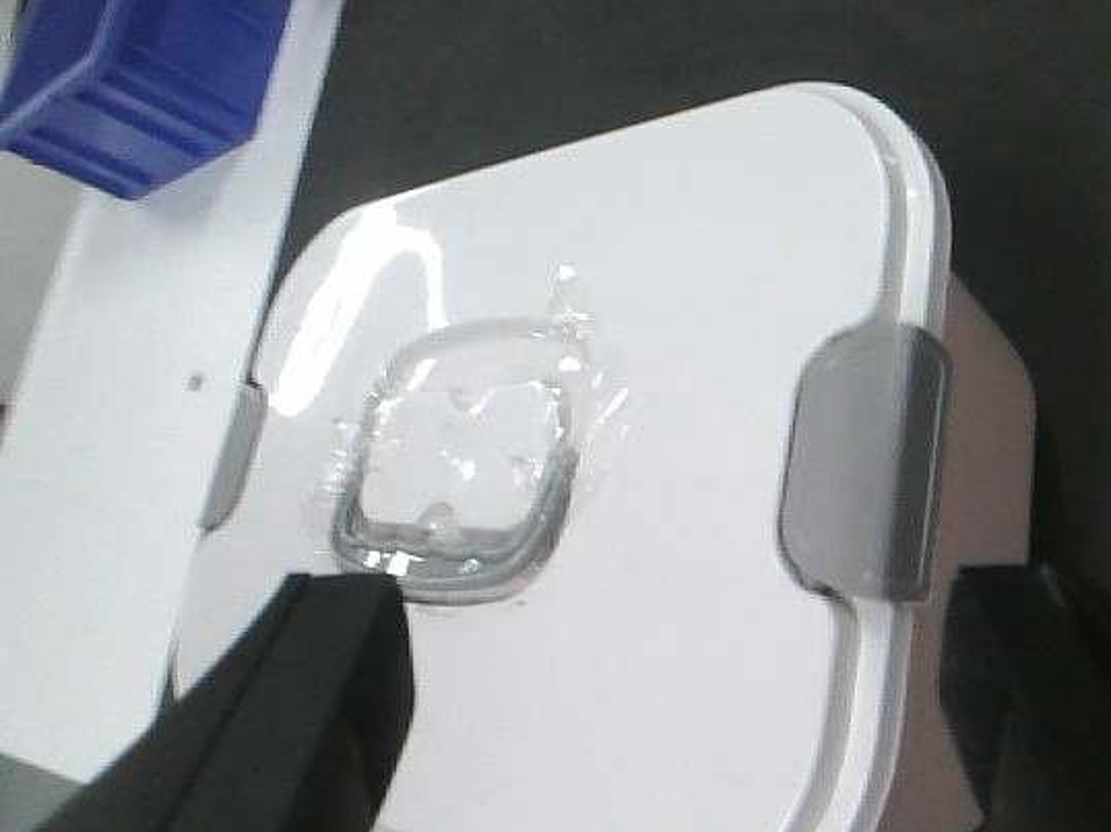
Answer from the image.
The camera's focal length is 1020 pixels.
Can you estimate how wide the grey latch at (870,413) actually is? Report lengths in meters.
approx. 0.037 m
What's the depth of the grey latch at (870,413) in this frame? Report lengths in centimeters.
approx. 25.2 cm
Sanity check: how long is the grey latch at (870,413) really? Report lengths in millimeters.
approx. 69 mm
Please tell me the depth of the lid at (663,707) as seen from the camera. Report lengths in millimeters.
approx. 262 mm
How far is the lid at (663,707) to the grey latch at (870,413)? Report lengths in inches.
approx. 3.6 in
